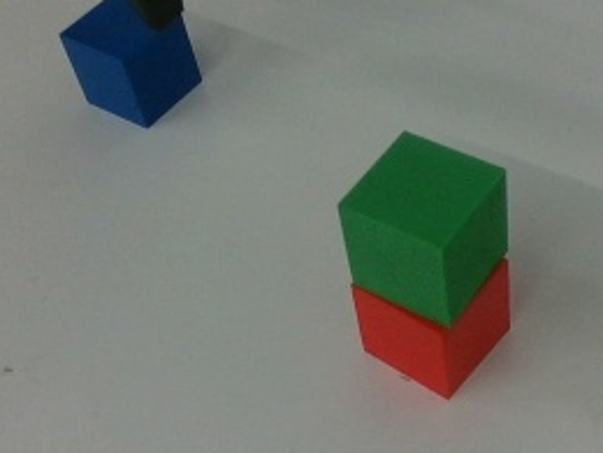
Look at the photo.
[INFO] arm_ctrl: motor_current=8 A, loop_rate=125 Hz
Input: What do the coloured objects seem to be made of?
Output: They look like they are made of a smooth, solid material, possibly plastic or painted wood.
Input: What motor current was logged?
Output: The logged motor current was 8 A.
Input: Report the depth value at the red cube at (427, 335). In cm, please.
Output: 44.0 centimeters
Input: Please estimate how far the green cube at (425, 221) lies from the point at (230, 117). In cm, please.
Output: 24.2 centimeters
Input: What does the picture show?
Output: A green cube sits on top of a red cube on a pale surface, with a blue cube off to the upper left and a dark object partly in front of it.
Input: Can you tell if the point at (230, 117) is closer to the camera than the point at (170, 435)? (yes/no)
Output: No
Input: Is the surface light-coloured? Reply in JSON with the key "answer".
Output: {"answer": "yes"}
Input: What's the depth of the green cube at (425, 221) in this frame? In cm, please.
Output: 40.1 centimeters
